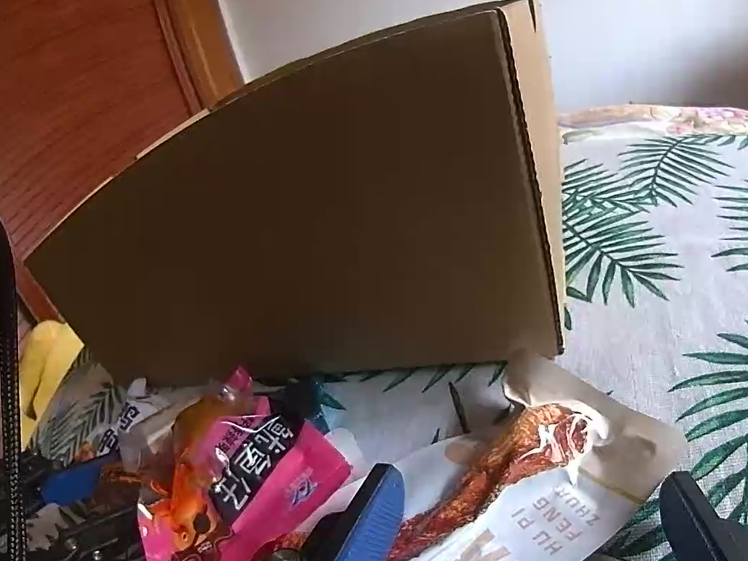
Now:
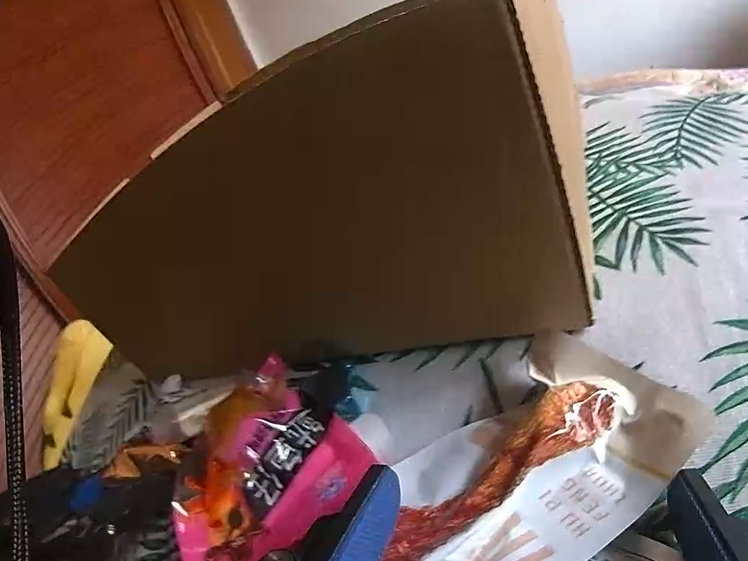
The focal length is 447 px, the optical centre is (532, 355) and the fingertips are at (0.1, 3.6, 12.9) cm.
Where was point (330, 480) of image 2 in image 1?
[299, 485]
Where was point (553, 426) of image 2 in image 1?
[528, 445]
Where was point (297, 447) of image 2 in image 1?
[267, 452]
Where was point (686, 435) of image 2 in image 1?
[657, 460]
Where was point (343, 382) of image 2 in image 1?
[314, 396]
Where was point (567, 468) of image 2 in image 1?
[540, 488]
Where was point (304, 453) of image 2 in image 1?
[273, 458]
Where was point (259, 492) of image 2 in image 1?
[227, 496]
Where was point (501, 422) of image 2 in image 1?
[475, 439]
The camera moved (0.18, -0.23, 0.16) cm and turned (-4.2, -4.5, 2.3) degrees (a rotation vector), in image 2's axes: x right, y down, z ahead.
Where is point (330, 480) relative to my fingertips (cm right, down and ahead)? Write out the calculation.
In image 1: (299, 485)
Lens distortion: too large to triangulate
Depth by eye ≈ 12.6 cm
Right of the camera ≈ -6.3 cm
Down from the camera ≈ 3.9 cm
Offset = (right, down, depth) - fingertips = (-6.3, 3.9, 12.6) - (0.1, 3.6, 12.9) = (-6.4, 0.3, -0.3) cm
Between the fingers? no
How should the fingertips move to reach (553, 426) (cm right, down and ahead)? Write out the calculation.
In image 1: (528, 445)
Lens distortion: too large to triangulate
Depth by eye ≈ 11.9 cm
Right of the camera = (x - centre x) × depth / focal length = (553 - 532) × 11.9 / 447 = 0.6 cm
Down from the camera = (y - centre y) × depth / focal length = (426 - 355) × 11.9 / 447 = 1.9 cm
Offset = (right, down, depth) - fingertips = (0.6, 1.9, 11.9) - (0.1, 3.6, 12.9) = (0.5, -1.7, -1.0) cm
Between the fingers? no
